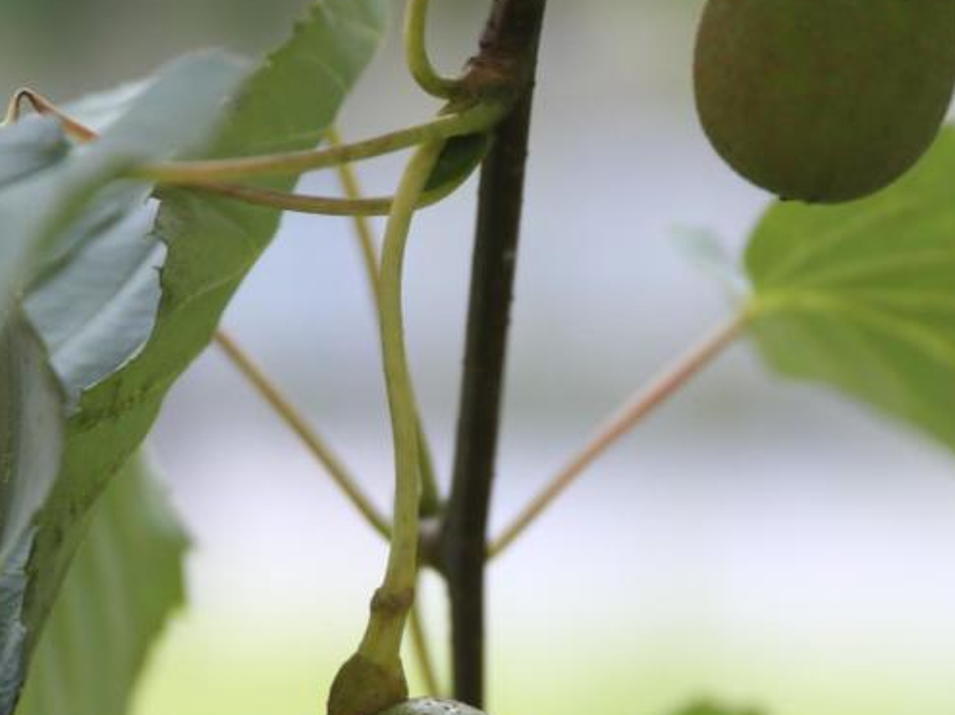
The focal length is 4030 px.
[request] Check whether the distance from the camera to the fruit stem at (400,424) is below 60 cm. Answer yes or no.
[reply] yes
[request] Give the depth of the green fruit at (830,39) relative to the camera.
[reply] about 37.9 cm
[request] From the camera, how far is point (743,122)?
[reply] about 38.5 cm
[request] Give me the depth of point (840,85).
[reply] about 38.0 cm
